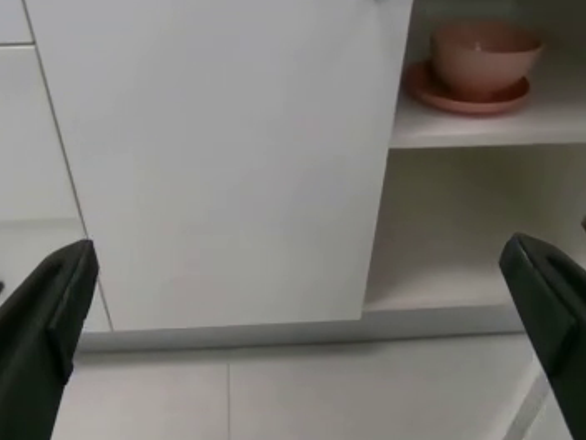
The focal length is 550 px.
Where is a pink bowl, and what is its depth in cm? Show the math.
Position in the image: (463, 65)
Endpoints: (432, 60), (536, 60)
Apparent span = 536 - 432 = 104 px
Real span ≈ 13.2 cm
Depth = focal length × real span / apparent span = 550 × 13.2 / 104 = 69.8 cm
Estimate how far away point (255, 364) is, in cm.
93.0
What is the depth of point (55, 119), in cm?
62.6
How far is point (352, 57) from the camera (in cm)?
60.1
